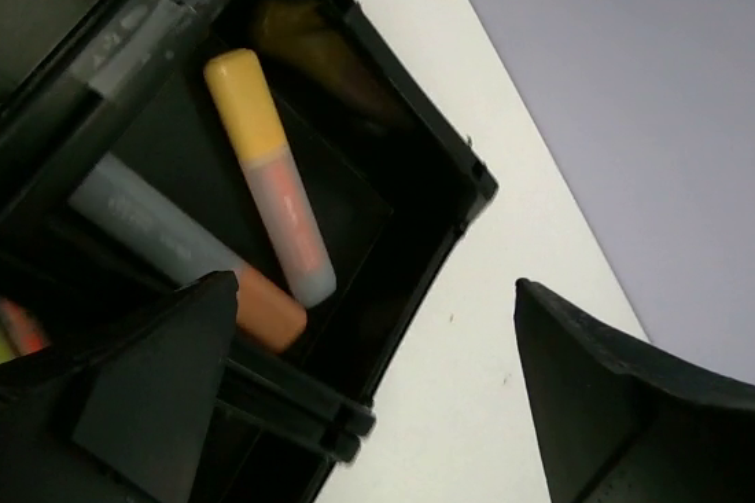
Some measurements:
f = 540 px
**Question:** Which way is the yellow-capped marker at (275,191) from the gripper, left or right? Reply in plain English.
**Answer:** Left!

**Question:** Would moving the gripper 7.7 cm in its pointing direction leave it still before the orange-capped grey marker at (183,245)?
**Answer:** No

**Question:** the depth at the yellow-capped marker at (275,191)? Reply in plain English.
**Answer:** Estimated at 23.3 cm.

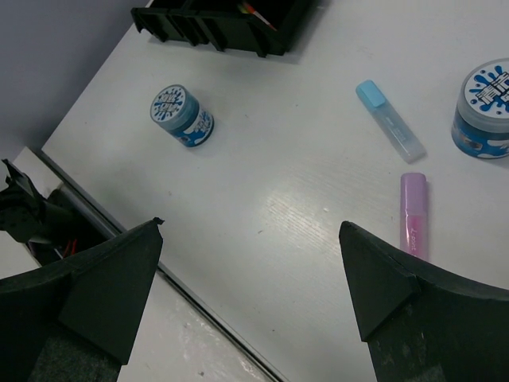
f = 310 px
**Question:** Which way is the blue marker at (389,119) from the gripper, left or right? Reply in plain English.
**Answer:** Right!

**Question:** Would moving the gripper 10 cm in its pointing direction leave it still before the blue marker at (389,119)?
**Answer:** Yes

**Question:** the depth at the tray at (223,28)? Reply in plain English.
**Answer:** Estimated at 47.0 cm.

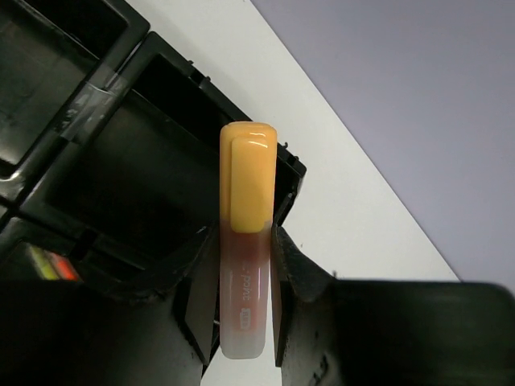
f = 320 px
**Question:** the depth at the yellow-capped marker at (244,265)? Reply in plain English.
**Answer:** Estimated at 14.4 cm.

